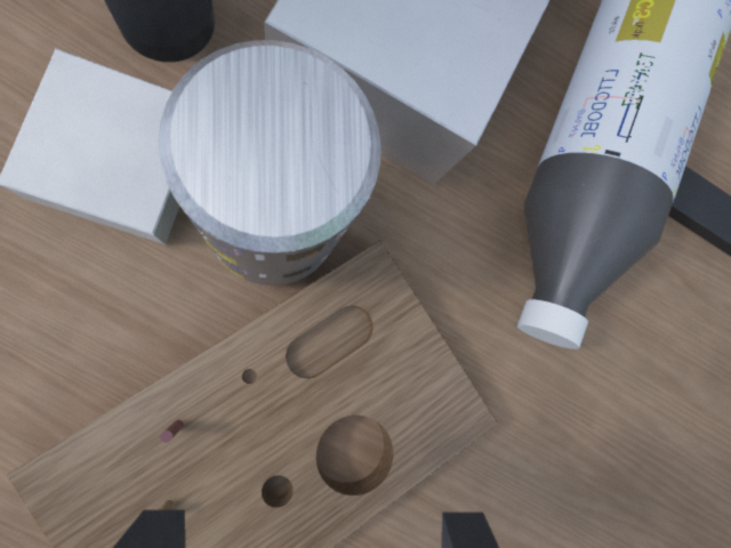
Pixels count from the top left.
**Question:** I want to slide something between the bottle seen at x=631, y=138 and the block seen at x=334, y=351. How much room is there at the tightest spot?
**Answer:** About 3.4cm.

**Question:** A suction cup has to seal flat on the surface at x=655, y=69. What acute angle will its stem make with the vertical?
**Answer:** About 18 deg.

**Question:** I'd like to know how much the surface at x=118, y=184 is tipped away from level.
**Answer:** About 0 deg.

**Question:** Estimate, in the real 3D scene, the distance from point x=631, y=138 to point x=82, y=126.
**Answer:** About 24.6cm.

